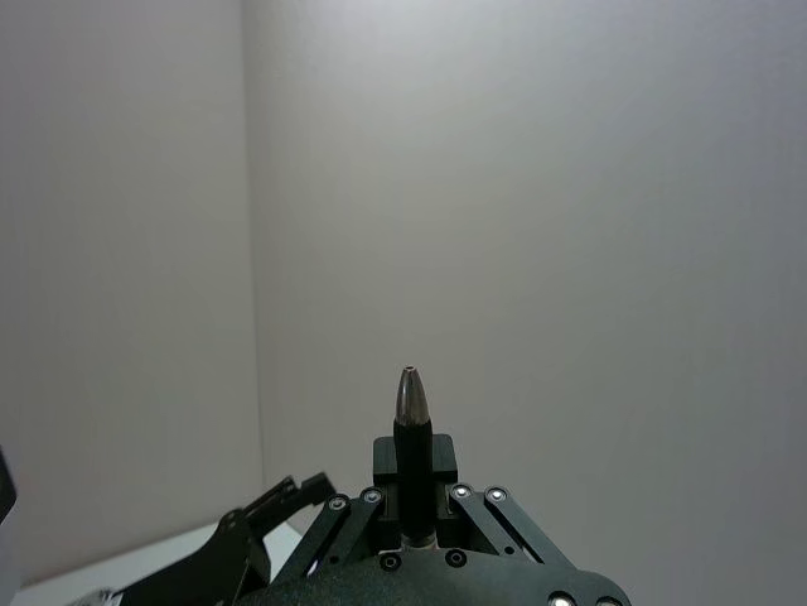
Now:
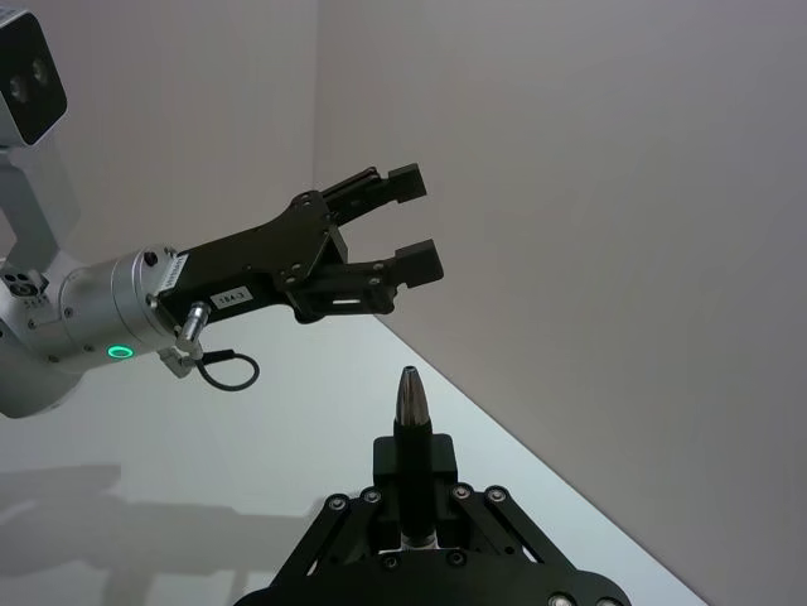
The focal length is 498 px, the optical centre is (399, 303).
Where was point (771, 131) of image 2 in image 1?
[603, 385]
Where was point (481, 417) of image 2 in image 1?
out of view
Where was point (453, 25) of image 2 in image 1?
[358, 296]
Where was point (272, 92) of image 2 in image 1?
[212, 350]
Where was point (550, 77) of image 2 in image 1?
[438, 340]
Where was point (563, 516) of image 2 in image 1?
out of view
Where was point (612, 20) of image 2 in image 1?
[472, 300]
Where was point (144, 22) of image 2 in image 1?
[92, 314]
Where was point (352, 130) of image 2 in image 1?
[288, 376]
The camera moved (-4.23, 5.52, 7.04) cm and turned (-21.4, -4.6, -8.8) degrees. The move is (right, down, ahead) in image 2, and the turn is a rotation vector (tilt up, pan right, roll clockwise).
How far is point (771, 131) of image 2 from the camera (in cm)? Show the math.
Match in image 1: (603, 385)
Lens distortion: small
Corrected for the turn = (603, 385) rotated by (21.4, 4.6, 8.8) degrees = (650, 232)
Shift in x = 650 - 771 = -121 px
Pixels from centre = 650 - 399 = 251 px
Depth = (focal length · move right - pixels from centre · move ahead) / shift = (498 · (-4.23) - 251 · 7.04) / (-121) = (-2106.54 - 1767.04) / (-121) = -3873.58 / (-121) = 32.0 cm
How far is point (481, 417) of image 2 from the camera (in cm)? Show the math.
Match in image 1: out of view, so can't triangulate
Estimated depth ≈ 60.1 cm
